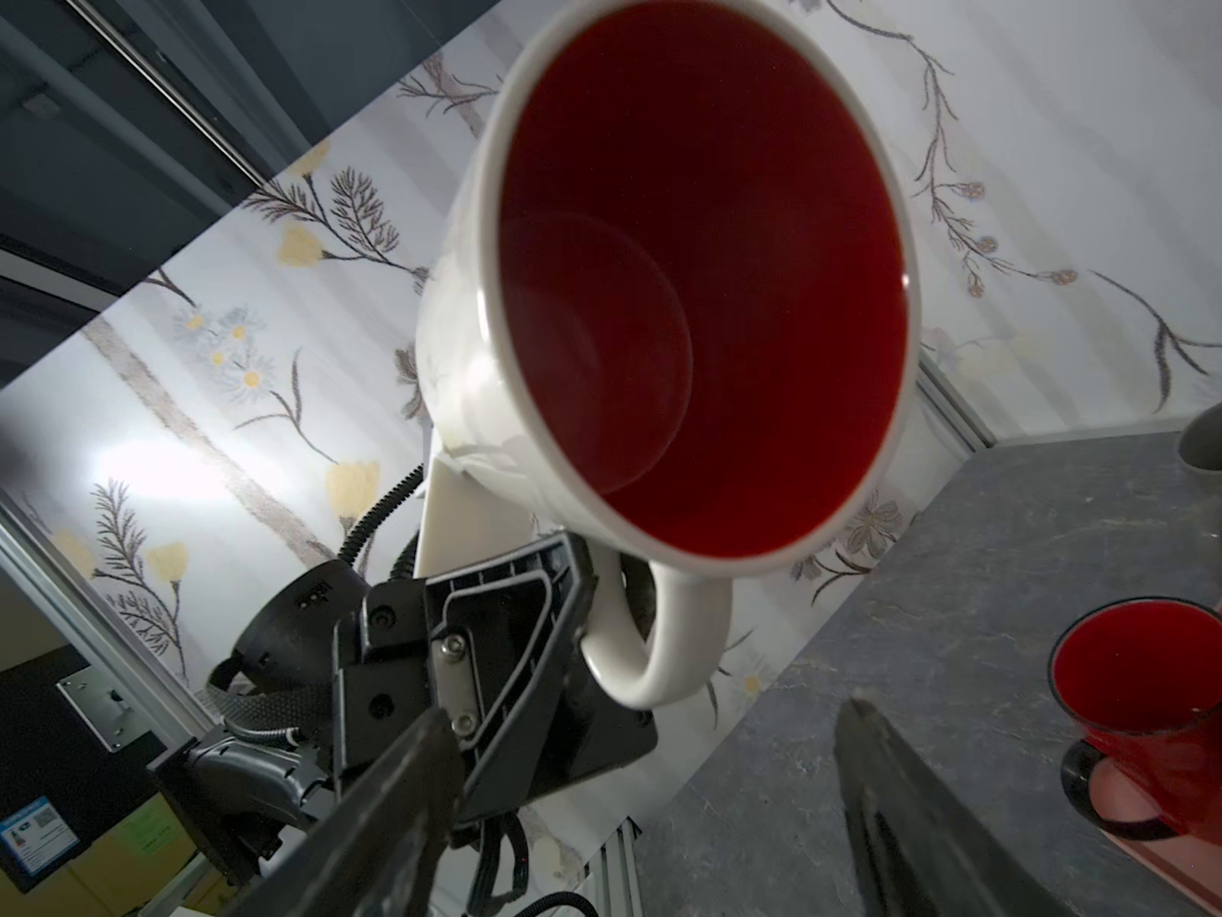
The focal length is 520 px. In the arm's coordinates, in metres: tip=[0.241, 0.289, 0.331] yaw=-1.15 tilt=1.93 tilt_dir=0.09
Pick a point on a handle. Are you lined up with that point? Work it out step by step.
Handle: pixel (651, 676)
Spot straight below the gripper: below the image
Error right in the image ≈ 0.008 m
Error up in the image ≈ 0.003 m
Image right, in the arm's axes = (cos(yaw), sin(yaw)) = (cos(-1.15), sin(-1.15)) = (0.408, -0.913)
Image up, in the arm's axes = (-sin(yaw), cos(yaw)) = (0.913, 0.408)
Move = error right * image right + error up * image up = 0.008 * (0.408, -0.913) + 0.003 * (0.913, 0.408) = (0.006, -0.006) m
New position = tip + move = (0.241, 0.289) + (0.006, -0.006) = (0.247, 0.283) m
Distance to move = sqrt(0.006^2 + (-0.006)^2) = 0.008 m
Lined up (within 0.02 m)? 0.008 < 0.02, so yes
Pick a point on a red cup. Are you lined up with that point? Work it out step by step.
Red cup: pixel (1155, 673)
Spot straight below the gripper: below the image
Error right in the image ≈ 0.183 m
Error up in the image ≈ 0.217 m
Image right, in the arm's axes = (cos(yaw), sin(yaw)) = (cos(-1.15), sin(-1.15)) = (0.408, -0.913)
Image up, in the arm's axes = (-sin(yaw), cos(yaw)) = (0.913, 0.408)
Move = error right * image right + error up * image up = 0.183 * (0.408, -0.913) + 0.217 * (0.913, 0.408) = (0.273, -0.079) m
New position = tip + move = (0.241, 0.289) + (0.273, -0.079) = (0.514, 0.210) m
Distance to move = sqrt(0.273^2 + (-0.079)^2) = 0.284 m
Lined up (within 0.02 m)? 0.284 >= 0.02, so no
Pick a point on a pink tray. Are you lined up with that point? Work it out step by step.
Pink tray: pixel (1207, 870)
Spot straight below the gripper: below the image
Error right in the image ≈ 0.117 m
Error up in the image ≈ 0.173 m
Image right, in the arm's axes = (cos(yaw), sin(yaw)) = (cos(-1.15), sin(-1.15)) = (0.408, -0.913)
Image up, in the arm's axes = (-sin(yaw), cos(yaw)) = (0.913, 0.408)
Move = error right * image right + error up * image up = 0.117 * (0.408, -0.913) + 0.173 * (0.913, 0.408) = (0.206, -0.036) m
New position = tip + move = (0.241, 0.289) + (0.206, -0.036) = (0.447, 0.253) m
Distance to move = sqrt(0.206^2 + (-0.036)^2) = 0.209 m
Lined up (within 0.02 m)? 0.209 >= 0.02, so no
